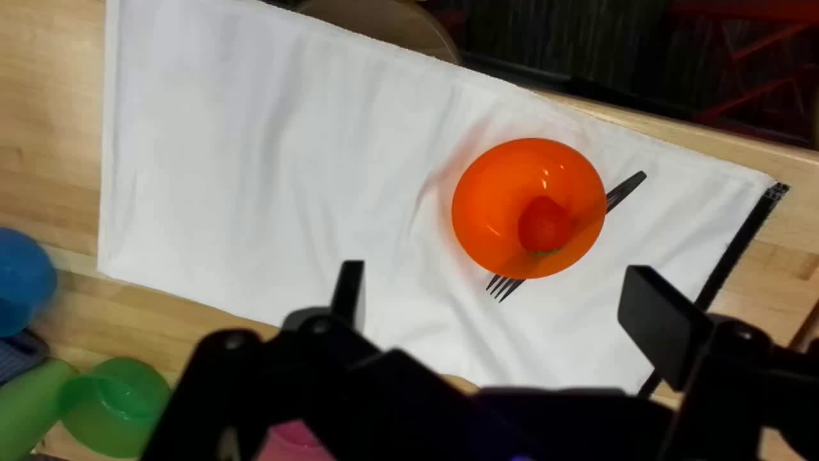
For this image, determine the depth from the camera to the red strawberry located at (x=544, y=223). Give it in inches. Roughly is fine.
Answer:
around 15 in
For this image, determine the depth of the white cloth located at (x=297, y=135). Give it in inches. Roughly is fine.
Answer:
around 16 in
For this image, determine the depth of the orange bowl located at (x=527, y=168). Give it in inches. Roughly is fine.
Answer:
around 15 in
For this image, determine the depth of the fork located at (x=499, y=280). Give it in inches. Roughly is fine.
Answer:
around 18 in
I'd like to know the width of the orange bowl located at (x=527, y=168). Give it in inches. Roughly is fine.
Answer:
around 5 in
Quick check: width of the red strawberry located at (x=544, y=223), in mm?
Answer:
around 43 mm
